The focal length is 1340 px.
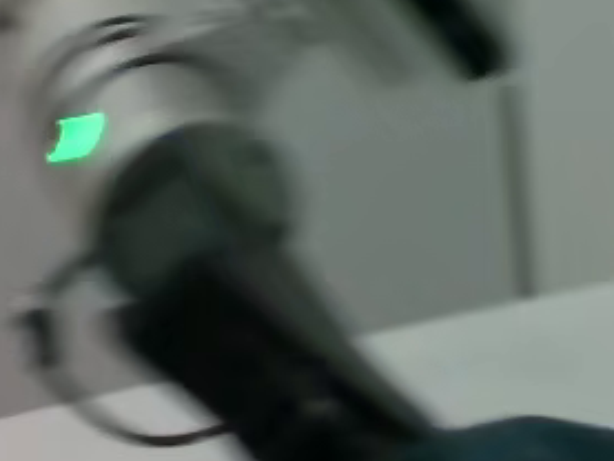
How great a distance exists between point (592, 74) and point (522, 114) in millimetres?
275

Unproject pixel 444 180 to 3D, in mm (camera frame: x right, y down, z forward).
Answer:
(152, -56, 1492)

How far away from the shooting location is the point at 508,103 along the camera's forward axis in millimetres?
1458

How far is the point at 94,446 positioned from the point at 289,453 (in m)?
0.448

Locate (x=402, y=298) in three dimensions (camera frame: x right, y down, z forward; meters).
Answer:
(0.109, 0.078, 1.545)

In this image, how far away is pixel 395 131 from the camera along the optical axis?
1.470 m

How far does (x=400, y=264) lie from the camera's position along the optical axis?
1530mm

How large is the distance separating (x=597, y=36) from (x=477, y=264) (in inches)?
18.11

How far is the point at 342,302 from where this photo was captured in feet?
5.075

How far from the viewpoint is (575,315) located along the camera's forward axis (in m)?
0.767

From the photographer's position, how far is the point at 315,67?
1440mm

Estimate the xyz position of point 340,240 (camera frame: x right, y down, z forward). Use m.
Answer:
(0.037, 0.011, 1.517)

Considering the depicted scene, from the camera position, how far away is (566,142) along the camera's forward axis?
1.268 m

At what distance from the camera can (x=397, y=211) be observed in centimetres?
150.5

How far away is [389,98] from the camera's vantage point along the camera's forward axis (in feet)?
4.775
